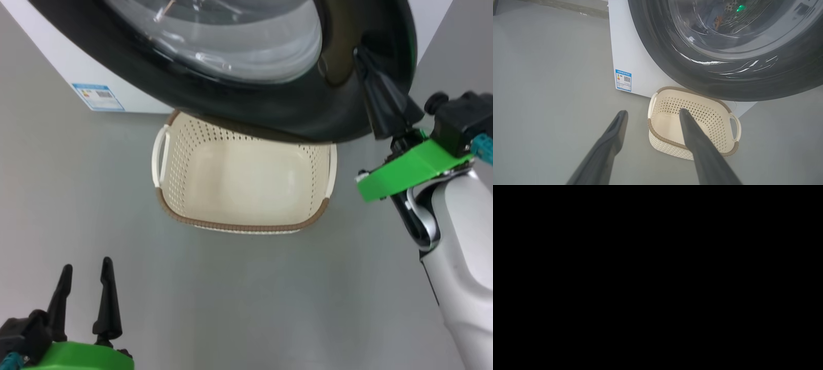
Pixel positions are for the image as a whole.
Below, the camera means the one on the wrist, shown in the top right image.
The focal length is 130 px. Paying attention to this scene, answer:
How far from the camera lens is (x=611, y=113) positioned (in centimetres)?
51.7

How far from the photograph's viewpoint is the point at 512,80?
52.5cm

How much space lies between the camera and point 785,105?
75.1 cm

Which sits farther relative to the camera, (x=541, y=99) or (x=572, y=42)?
(x=572, y=42)

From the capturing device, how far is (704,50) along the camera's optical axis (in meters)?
0.381

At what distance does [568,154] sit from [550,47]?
649 millimetres

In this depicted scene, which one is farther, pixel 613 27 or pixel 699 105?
pixel 699 105

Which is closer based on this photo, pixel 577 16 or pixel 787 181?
pixel 787 181

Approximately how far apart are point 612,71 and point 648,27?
0.401 m

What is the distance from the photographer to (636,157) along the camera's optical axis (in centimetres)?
42.6

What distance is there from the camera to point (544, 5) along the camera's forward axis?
3.272 feet

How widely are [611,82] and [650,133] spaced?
352 mm

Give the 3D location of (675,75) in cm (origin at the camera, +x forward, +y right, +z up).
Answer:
(40.6, 5.4, 5.5)

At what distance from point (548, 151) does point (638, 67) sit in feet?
1.289

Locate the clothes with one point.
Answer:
(716, 20)

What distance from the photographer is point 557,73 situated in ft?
1.981

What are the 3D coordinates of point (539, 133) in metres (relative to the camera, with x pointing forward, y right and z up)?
(0.418, -0.399, -0.137)

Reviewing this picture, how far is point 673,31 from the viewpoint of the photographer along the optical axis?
0.353 metres
